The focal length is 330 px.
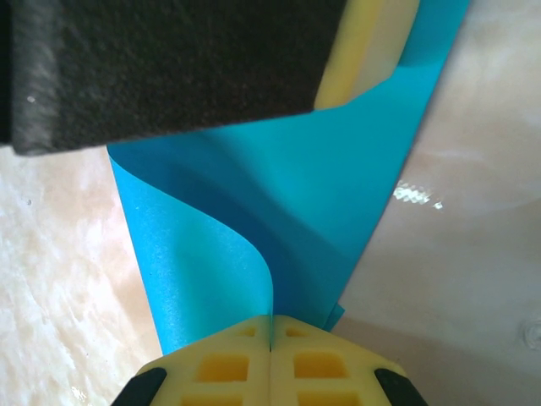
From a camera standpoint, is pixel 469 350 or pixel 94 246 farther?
pixel 94 246

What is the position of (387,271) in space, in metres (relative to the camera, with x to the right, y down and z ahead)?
(0.029, 0.016, 0.083)

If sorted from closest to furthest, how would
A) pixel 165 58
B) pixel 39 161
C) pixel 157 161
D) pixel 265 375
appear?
pixel 165 58 < pixel 265 375 < pixel 157 161 < pixel 39 161

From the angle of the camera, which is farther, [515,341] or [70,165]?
[70,165]

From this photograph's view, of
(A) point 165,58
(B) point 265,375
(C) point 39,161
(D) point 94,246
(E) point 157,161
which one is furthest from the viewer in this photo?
(C) point 39,161

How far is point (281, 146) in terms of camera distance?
9.4 cm

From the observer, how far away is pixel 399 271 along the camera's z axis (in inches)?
3.21

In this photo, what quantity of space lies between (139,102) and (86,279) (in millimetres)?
150

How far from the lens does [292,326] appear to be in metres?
0.08

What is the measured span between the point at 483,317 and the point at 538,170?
3.3 cm

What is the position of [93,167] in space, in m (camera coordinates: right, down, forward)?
(-0.082, -0.018, 0.152)

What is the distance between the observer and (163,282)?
116 mm

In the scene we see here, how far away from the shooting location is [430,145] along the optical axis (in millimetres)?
78

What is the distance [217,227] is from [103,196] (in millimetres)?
73

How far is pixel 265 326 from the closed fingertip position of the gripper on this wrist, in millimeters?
13

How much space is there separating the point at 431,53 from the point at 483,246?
0.145 feet

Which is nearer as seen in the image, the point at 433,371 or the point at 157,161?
the point at 433,371

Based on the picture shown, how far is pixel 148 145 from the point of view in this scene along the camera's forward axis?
0.391ft

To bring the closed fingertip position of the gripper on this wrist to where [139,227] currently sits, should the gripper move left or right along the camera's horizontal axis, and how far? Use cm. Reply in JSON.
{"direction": "left", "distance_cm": 4.8}

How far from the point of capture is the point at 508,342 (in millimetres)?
70

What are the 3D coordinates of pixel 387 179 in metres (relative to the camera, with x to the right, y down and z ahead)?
(0.029, -0.007, 0.081)

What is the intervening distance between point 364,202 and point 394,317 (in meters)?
0.03

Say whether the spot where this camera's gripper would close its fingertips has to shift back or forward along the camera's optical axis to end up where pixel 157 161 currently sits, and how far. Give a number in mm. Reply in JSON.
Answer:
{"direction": "forward", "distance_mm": 24}

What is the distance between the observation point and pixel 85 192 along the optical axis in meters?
0.16

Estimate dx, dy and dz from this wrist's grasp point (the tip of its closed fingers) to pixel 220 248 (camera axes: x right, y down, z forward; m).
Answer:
(-0.017, -0.022, 0.011)

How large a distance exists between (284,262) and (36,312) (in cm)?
16.8

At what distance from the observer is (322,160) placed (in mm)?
88
